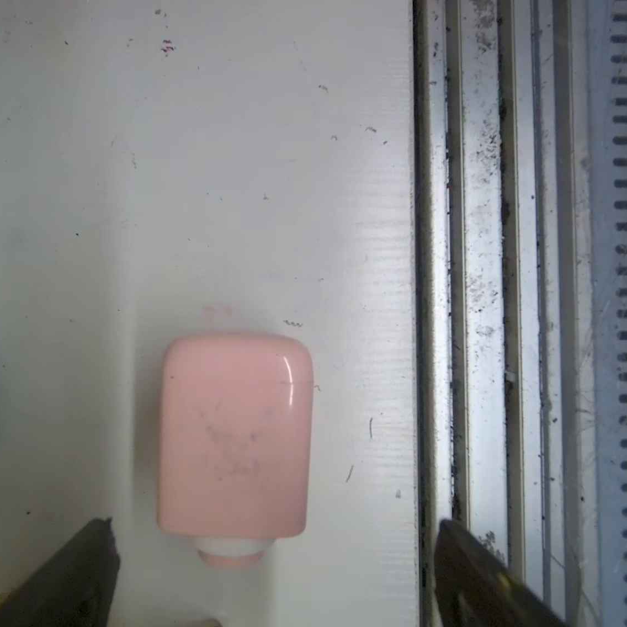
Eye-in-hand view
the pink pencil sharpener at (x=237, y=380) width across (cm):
5.1
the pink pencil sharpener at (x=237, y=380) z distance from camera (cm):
12.5
